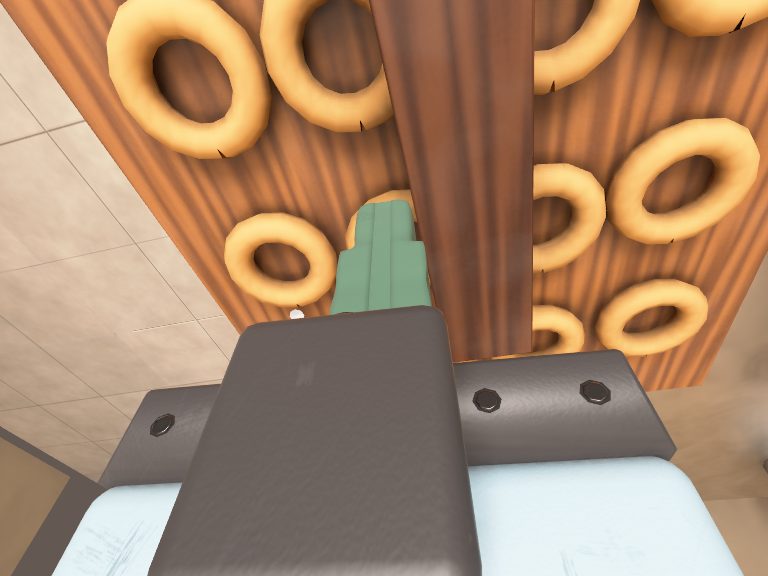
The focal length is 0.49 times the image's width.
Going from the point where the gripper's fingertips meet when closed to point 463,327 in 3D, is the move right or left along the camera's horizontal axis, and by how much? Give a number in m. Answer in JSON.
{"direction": "right", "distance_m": 0.051}

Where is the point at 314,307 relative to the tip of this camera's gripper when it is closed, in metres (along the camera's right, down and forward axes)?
(-0.064, 0.040, 0.193)

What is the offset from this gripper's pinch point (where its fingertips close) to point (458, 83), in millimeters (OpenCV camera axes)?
(29, -62, 6)

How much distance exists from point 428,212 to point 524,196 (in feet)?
0.159

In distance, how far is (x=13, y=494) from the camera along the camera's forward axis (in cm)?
234.8

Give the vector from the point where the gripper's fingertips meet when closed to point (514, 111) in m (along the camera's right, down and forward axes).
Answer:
(0.055, -0.054, 0.012)

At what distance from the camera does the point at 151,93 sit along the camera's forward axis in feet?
0.721

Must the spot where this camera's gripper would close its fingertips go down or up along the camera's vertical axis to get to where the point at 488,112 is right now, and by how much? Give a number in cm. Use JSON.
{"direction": "up", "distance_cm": 5.4}

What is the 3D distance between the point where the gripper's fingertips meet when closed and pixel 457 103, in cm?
6.5

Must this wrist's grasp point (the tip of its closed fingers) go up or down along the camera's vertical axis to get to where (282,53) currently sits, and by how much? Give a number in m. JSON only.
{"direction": "up", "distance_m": 0.098}

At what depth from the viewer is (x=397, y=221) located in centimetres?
13.4

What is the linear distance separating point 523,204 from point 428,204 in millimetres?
48

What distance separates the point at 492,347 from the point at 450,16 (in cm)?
19.7

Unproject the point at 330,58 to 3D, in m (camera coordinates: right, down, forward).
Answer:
(-0.030, -0.130, 0.220)

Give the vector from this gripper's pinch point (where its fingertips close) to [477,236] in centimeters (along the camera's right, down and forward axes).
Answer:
(4.9, -0.5, 5.5)

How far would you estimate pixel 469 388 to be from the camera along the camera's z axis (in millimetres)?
70

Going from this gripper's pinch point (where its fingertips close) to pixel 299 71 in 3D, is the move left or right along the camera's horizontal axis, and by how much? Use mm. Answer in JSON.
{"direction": "left", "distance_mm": 47}

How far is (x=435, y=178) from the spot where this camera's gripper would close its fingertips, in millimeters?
51

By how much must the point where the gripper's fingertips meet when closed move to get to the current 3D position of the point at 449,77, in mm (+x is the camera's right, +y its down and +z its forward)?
(25, -64, 4)

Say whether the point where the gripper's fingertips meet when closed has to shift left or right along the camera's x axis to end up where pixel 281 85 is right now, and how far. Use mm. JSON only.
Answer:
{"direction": "left", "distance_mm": 57}
